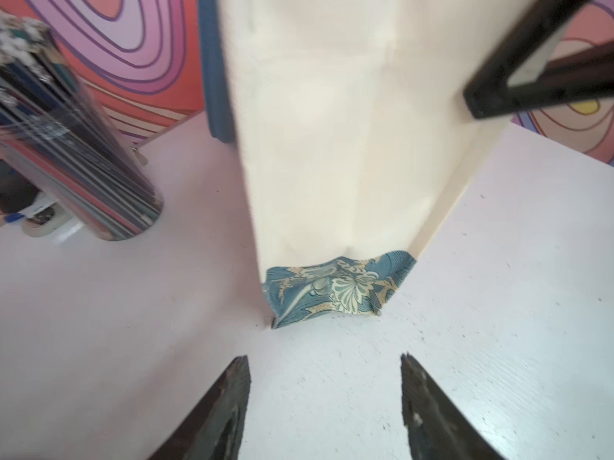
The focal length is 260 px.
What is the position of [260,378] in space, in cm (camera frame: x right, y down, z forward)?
(-4.2, 13.1, 24.7)

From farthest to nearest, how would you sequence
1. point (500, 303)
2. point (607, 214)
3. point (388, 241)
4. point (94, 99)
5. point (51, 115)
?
point (607, 214)
point (500, 303)
point (94, 99)
point (51, 115)
point (388, 241)

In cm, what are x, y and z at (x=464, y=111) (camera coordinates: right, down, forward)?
(7.0, -4.9, 10.9)

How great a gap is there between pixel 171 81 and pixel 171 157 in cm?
13.0

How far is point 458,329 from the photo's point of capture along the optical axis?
266 mm

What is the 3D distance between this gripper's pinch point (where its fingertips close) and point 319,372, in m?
0.172

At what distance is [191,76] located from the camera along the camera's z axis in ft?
1.478

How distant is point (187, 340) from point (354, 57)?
272mm

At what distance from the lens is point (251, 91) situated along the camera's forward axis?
0.290 feet

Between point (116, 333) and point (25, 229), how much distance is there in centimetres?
18.0

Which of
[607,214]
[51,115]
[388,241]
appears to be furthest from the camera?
[607,214]

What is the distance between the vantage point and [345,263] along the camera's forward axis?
0.198 meters

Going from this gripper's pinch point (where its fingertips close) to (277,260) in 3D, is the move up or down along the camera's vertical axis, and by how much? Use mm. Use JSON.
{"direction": "up", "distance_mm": 30}

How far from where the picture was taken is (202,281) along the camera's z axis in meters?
0.297

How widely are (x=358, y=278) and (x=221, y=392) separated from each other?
0.532 feet

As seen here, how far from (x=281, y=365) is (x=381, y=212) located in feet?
0.585

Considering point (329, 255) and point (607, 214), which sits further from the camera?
point (607, 214)

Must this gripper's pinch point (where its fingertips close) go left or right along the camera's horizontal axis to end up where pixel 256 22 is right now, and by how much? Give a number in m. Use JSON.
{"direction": "left", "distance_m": 0.021}

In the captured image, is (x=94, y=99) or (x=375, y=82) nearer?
(x=375, y=82)

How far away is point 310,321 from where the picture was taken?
273 millimetres

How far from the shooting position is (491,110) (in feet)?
0.339

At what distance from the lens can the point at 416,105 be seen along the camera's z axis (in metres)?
0.109

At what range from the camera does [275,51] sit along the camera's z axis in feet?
0.268

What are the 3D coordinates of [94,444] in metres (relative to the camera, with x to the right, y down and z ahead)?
(-0.172, 0.164, 0.225)

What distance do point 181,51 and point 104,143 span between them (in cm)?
24.9

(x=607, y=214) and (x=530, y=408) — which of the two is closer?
(x=530, y=408)

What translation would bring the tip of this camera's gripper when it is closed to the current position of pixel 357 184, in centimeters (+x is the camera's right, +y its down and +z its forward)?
(2.1, -7.2, 4.2)
